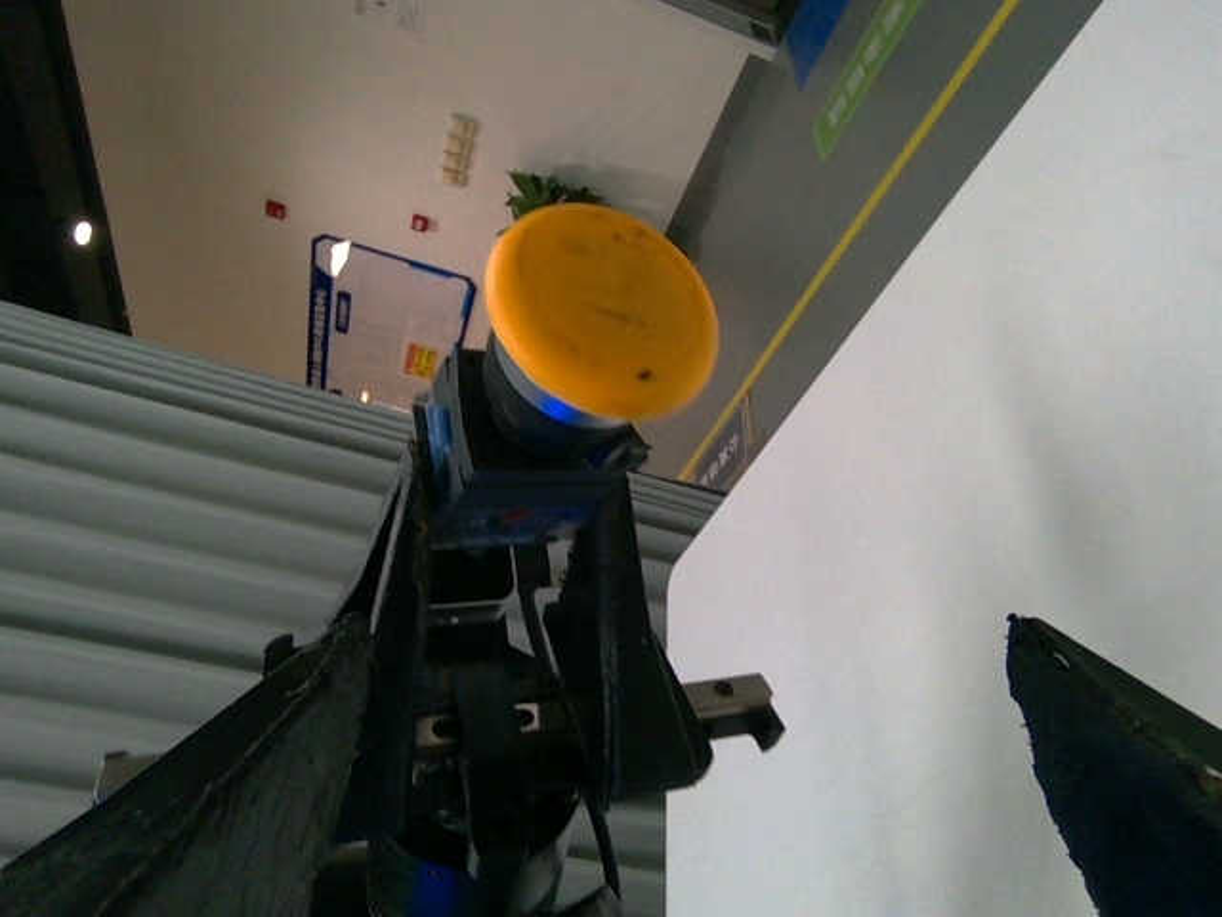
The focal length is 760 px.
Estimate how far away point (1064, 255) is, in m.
0.389
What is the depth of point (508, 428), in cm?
13.3
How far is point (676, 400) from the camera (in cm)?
11.2
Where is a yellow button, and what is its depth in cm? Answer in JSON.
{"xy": [600, 306], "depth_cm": 11.0}
